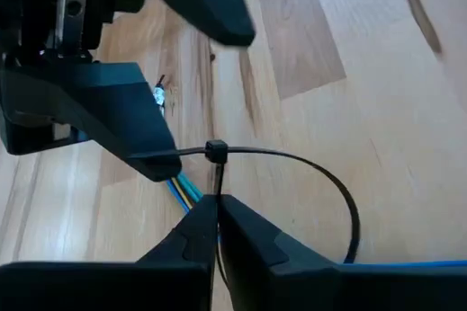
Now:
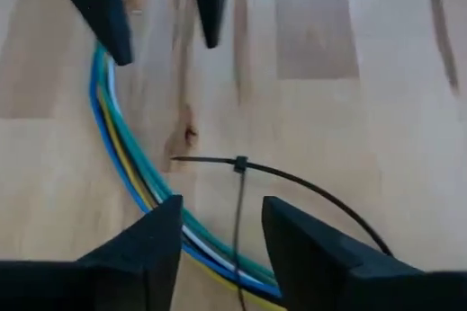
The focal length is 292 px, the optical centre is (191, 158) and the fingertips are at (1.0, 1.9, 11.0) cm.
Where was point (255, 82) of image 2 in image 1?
[262, 108]
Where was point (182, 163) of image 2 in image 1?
[220, 185]
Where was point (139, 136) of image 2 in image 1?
[190, 175]
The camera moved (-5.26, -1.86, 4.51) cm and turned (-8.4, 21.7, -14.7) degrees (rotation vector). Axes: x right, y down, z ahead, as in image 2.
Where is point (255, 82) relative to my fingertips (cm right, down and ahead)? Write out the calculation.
Match in image 1: (262, 108)
Lens distortion: small
With the camera's turn undone = (262, 108) rotated by (8.4, -21.7, 14.7) degrees = (167, 70)
Shift in x = 167 - 255 = -88 px
Pixels from centre = 167 - 191 = -24 px
Depth = (focal length * move right - pixels from centre * move ahead) / shift = (292 * (-5.26) - (-24) * 4.51) / (-88) = (-1535.92 - (-108.24)) / (-88) = -1427.68 / (-88) = 16.2 cm
Right of the camera = (x - centre x) * depth / focal length = (255 - 191) * 16.2 / 292 = 3.6 cm
Down from the camera = (y - centre y) * depth / focal length = (82 - 158) * 16.2 / 292 = -4.2 cm
From the fingertips = (right, down, depth) - fingertips = (3.6, -4.2, 16.2) - (1.0, 1.9, 11.0) = (2.6, -6.1, 5.2) cm
Would closing now pinch that exact spot? no
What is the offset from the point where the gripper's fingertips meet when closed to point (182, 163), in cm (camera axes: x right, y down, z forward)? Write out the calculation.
Match in image 1: (220, 185)
Lens distortion: small
With the camera's turn undone = (220, 185) rotated by (8.4, -21.7, 14.7) degrees = (106, 134)
Shift in x = 106 - 182 = -76 px
Pixels from centre = 106 - 191 = -85 px
Depth = (focal length * move right - pixels from centre * move ahead) / shift = (292 * (-5.26) - (-85) * 4.51) / (-76) = (-1535.92 - (-383.35)) / (-76) = -1152.57 / (-76) = 15.2 cm
Right of the camera = (x - centre x) * depth / focal length = (182 - 191) * 15.2 / 292 = -0.5 cm
Down from the camera = (y - centre y) * depth / focal length = (163 - 158) * 15.2 / 292 = 0.3 cm
From the fingertips = (right, down, depth) - fingertips = (-0.5, 0.3, 15.2) - (1.0, 1.9, 11.0) = (-1.5, -1.6, 4.2) cm
Would closing now pinch that exact spot? no
